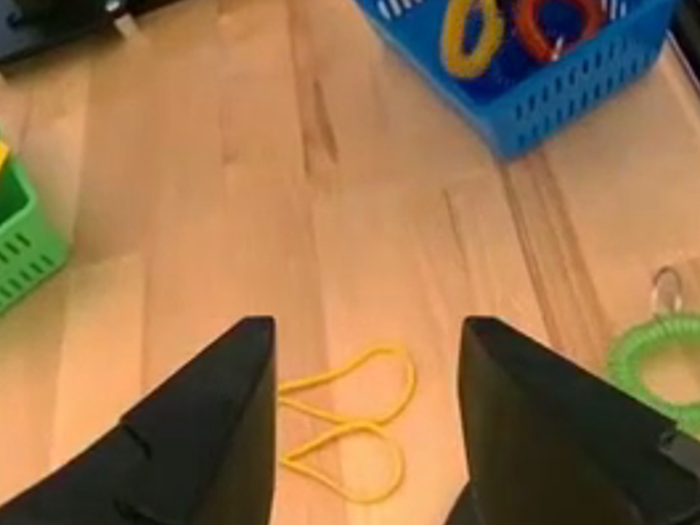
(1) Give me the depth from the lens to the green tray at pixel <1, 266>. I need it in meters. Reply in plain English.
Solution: Measured from the camera, the green tray at pixel <1, 266> is 0.437 meters away.
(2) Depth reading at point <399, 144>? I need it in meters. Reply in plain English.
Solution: The camera sees point <399, 144> at a depth of 0.446 meters.
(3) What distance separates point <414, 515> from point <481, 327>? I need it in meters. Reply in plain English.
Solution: As the crow flies, point <414, 515> to point <481, 327> is 0.250 meters.
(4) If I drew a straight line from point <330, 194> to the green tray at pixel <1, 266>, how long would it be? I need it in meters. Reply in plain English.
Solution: Between point <330, 194> and the green tray at pixel <1, 266>, the distance is 0.176 meters.
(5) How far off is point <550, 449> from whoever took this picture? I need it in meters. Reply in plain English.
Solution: The z-distance from the camera to point <550, 449> is 0.080 meters.
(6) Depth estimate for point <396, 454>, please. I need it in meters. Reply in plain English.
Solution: Point <396, 454> is at a depth of 0.356 meters.
